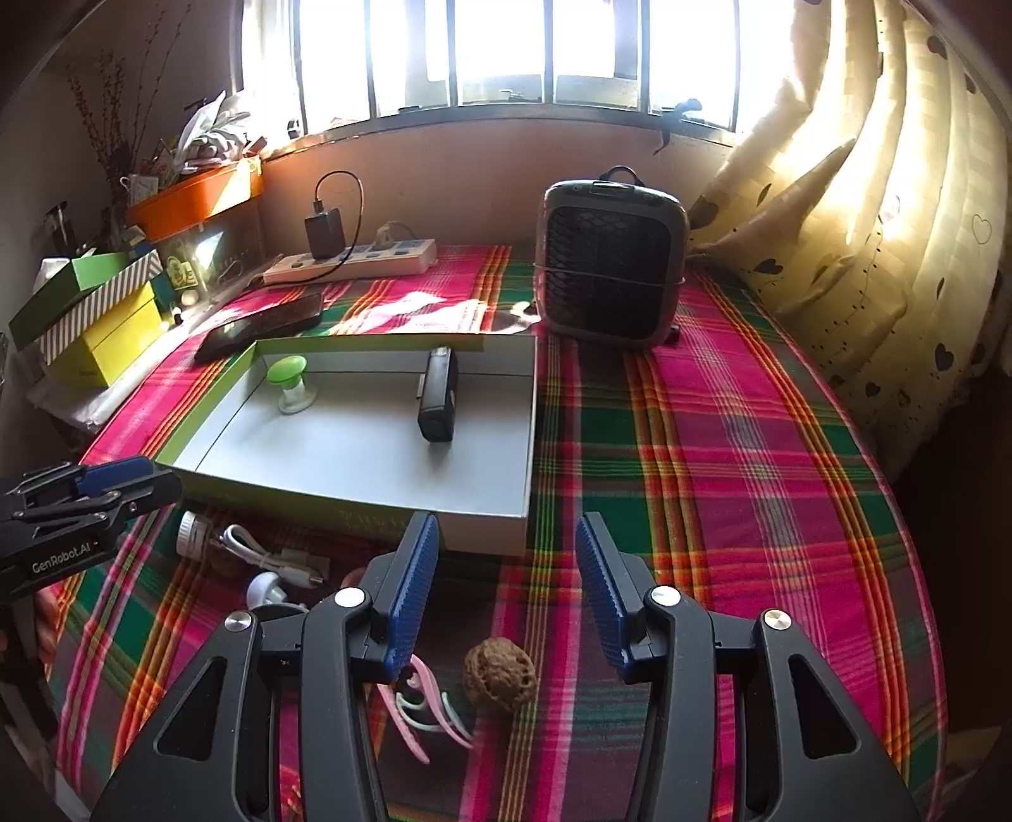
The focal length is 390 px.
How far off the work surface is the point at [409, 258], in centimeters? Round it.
Approx. 2 cm

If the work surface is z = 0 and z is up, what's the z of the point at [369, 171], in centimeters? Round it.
Approx. 13 cm

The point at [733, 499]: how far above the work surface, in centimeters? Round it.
Approx. 0 cm

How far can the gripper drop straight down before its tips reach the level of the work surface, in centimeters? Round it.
Approx. 6 cm

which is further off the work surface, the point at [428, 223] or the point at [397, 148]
The point at [397, 148]

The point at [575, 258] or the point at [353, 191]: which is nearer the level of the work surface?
The point at [575, 258]

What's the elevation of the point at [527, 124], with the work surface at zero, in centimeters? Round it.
Approx. 18 cm

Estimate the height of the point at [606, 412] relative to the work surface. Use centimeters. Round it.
Approx. 0 cm

